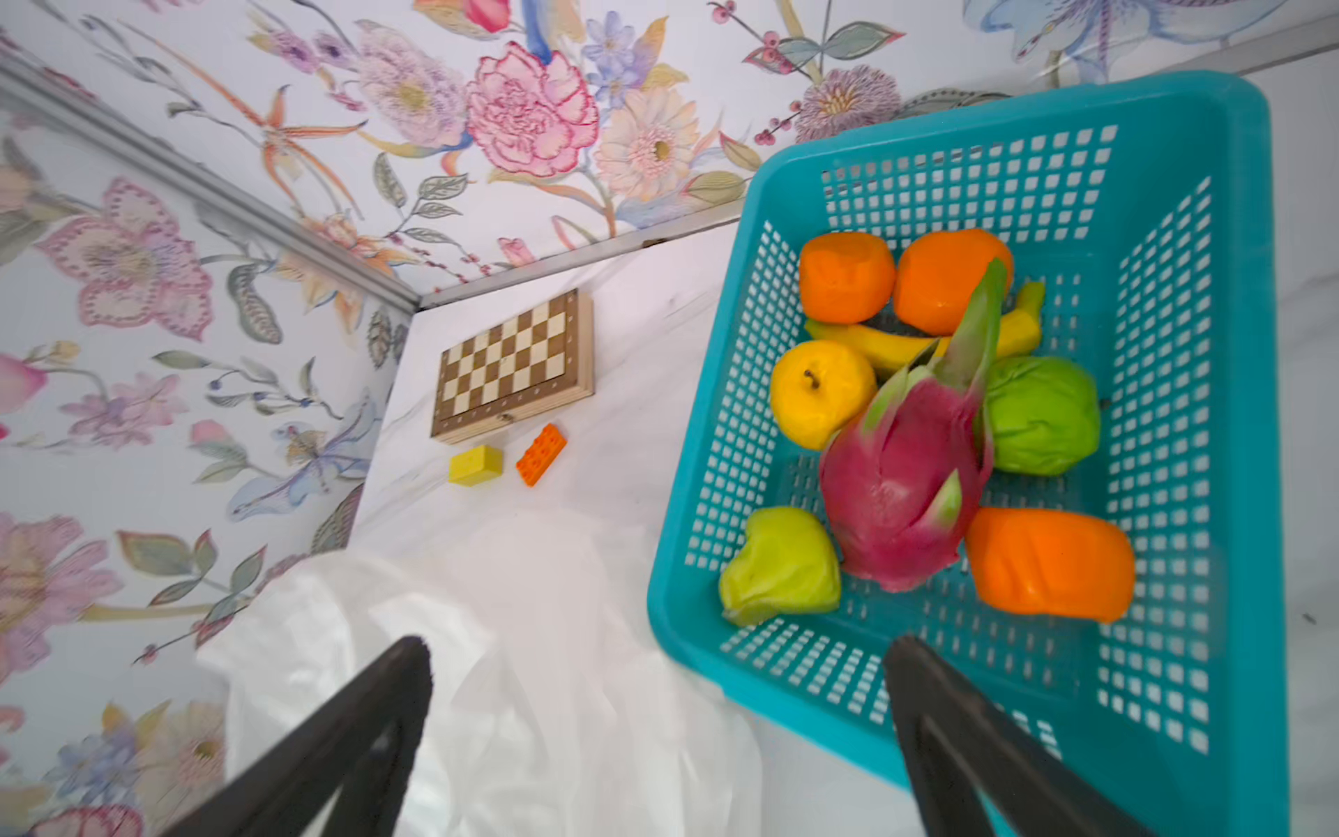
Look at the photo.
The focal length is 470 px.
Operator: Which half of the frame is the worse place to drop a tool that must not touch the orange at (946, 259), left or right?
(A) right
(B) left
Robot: A
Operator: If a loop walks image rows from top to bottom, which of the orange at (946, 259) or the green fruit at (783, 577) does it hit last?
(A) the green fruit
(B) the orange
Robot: A
